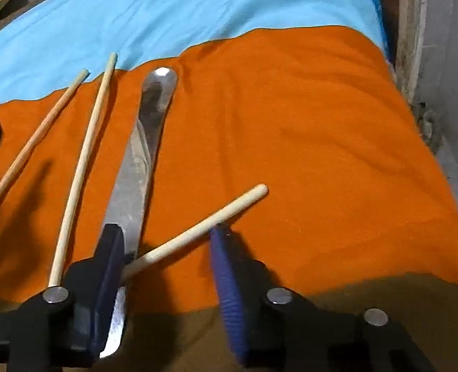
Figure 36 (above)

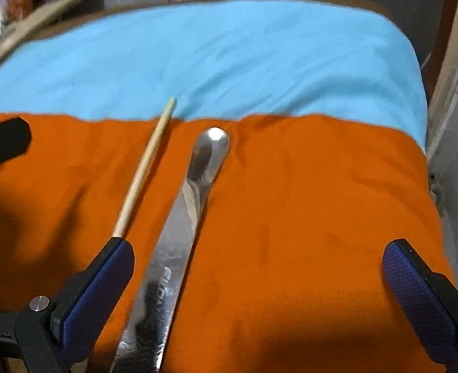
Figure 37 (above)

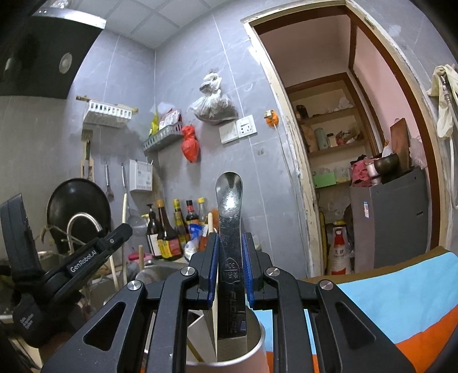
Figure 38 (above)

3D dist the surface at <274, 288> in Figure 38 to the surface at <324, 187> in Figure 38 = 187.7 centimetres
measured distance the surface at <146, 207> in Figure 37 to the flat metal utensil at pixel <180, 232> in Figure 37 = 2.6 centimetres
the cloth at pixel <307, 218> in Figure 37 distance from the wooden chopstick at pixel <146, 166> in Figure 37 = 9.3 centimetres
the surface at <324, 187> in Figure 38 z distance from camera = 165.5 centimetres
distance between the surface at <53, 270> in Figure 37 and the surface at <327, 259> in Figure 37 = 14.1 centimetres
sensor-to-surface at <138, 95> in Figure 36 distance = 18.5 centimetres
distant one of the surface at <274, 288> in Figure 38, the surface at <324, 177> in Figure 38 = the surface at <324, 177> in Figure 38
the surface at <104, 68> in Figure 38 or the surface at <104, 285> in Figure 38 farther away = the surface at <104, 68> in Figure 38
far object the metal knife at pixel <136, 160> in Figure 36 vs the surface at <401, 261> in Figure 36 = the metal knife at pixel <136, 160> in Figure 36
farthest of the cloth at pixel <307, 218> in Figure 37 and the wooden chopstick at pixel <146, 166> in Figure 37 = the wooden chopstick
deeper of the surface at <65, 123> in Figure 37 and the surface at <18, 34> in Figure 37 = the surface at <18, 34> in Figure 37
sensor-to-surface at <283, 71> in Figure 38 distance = 173.1 centimetres
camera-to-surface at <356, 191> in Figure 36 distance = 12.4 centimetres
